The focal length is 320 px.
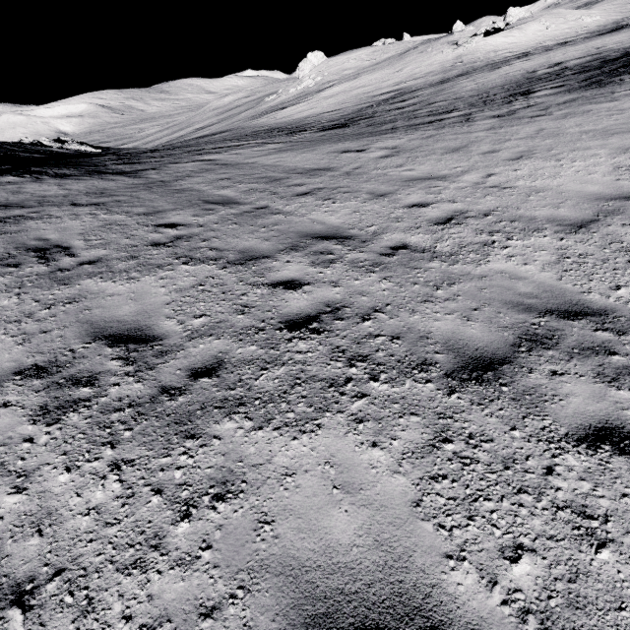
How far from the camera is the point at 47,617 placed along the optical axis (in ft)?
6.69

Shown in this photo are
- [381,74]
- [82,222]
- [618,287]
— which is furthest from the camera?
[381,74]

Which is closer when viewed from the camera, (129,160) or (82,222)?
(82,222)

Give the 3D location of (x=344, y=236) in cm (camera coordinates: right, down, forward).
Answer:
(60, -161, 646)

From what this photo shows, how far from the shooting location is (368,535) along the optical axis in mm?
2279

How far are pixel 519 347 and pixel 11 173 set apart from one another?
18399 mm

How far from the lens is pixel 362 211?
24.3ft

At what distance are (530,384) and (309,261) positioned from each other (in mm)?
3749

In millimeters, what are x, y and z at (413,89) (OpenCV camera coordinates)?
(8602, -19644, 27391)

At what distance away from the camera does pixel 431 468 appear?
2609mm

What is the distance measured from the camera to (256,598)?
205cm

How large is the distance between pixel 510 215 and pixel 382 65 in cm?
4473

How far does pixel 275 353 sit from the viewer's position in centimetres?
380

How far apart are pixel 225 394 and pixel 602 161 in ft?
31.7

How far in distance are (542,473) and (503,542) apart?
68 centimetres

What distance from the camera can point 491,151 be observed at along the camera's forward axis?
937cm

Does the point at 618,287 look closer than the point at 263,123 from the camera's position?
Yes

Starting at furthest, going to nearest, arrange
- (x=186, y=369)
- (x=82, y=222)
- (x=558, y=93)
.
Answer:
1. (x=558, y=93)
2. (x=82, y=222)
3. (x=186, y=369)

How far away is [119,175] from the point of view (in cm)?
1316

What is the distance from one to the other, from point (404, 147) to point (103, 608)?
13322 mm

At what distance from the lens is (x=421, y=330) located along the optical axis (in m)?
3.99

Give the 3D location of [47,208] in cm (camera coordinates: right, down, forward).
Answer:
(-722, -288, 851)
